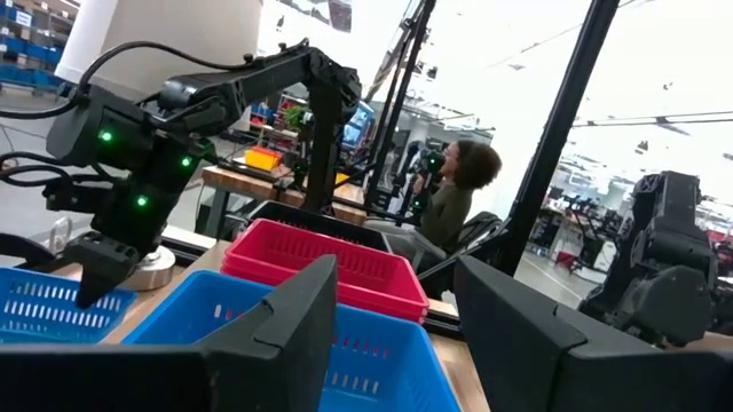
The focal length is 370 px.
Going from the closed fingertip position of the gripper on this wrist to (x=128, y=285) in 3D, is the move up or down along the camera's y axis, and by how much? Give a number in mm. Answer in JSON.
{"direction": "down", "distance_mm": 97}

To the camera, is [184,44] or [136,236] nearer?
[136,236]

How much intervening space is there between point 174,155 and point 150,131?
33 mm

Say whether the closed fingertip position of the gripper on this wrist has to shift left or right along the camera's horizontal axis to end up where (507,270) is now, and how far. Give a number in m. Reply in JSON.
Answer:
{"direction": "right", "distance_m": 0.259}

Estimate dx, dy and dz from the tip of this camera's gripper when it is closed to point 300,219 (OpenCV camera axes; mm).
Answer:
(-93, -7, 343)

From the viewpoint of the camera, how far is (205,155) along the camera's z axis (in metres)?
0.383

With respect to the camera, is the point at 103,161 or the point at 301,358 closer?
the point at 301,358

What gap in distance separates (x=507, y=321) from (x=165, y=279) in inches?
25.69

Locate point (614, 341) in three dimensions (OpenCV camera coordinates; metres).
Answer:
(0.039, 0.021, 0.059)

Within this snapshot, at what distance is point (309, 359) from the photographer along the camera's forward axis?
7.1cm

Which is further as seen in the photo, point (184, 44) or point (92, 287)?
point (184, 44)

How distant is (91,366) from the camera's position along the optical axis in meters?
0.033

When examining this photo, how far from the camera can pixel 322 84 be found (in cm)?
51.5

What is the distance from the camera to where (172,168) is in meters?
0.376

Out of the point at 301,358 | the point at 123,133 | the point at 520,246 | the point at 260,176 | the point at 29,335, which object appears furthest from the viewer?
the point at 260,176

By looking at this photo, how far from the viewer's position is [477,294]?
0.085 m

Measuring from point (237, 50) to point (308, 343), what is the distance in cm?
54.0

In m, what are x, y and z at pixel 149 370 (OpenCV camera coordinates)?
(-0.020, 0.014, 0.033)

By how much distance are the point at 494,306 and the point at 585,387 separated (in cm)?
2.6

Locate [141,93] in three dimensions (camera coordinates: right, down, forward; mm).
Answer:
(-273, -139, 441)

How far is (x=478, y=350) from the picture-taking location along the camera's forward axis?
0.086m

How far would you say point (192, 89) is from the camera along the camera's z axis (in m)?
0.380

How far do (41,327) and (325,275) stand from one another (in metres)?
0.511

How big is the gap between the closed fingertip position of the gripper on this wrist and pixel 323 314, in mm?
34

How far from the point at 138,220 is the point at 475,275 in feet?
1.319

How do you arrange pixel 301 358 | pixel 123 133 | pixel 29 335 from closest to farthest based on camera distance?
pixel 301 358
pixel 123 133
pixel 29 335

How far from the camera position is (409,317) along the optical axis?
271mm
